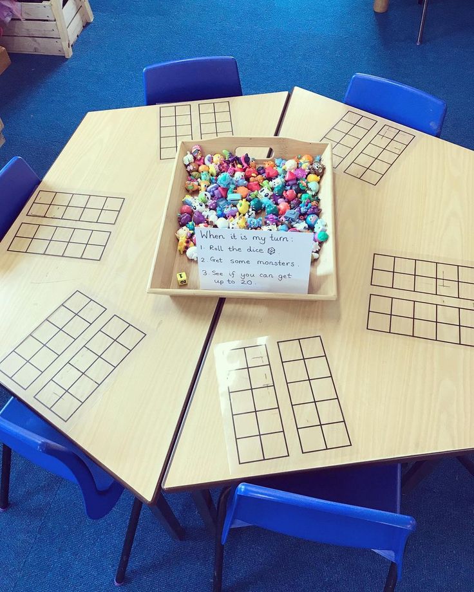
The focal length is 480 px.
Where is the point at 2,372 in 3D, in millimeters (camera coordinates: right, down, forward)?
(-531, 175, 1081)

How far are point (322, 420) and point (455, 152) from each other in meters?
0.97

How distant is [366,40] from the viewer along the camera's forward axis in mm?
3061

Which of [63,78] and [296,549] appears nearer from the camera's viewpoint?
[296,549]

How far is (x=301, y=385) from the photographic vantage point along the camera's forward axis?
1027 mm

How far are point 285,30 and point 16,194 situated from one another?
2502 millimetres

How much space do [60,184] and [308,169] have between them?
0.75 metres

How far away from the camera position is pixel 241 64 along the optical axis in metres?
2.97

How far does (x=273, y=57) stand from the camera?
9.89 feet

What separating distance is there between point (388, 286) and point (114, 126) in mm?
1064

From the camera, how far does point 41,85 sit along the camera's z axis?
2994 mm

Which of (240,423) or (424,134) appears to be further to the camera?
(424,134)

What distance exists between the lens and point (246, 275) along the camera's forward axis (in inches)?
43.9

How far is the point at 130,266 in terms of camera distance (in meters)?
1.26

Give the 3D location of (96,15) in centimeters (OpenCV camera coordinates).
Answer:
(-100, -201, 341)

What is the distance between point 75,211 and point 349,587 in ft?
4.48

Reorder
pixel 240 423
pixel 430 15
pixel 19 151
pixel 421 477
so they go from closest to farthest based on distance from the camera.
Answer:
pixel 240 423 < pixel 421 477 < pixel 19 151 < pixel 430 15

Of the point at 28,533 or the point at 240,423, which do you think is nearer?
the point at 240,423

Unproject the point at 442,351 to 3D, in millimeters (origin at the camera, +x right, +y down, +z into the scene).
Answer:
(459, 125, 1066)

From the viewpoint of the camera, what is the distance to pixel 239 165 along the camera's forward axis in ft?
4.67

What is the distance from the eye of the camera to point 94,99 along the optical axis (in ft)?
9.46

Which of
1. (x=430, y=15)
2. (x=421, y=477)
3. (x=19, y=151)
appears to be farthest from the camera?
(x=430, y=15)

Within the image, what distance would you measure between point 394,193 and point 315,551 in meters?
1.10
